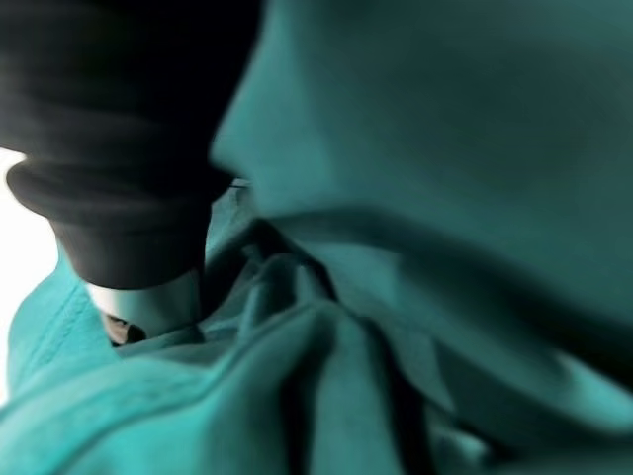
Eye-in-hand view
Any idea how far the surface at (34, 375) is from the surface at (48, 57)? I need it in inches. 2.3
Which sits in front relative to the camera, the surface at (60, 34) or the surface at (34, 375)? surface at (60, 34)
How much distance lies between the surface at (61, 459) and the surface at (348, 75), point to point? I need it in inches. 2.7
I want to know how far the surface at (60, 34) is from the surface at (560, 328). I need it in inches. 3.1
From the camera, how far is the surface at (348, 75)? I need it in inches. 1.9
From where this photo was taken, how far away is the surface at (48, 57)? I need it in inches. 1.6
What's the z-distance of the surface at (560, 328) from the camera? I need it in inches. 1.7
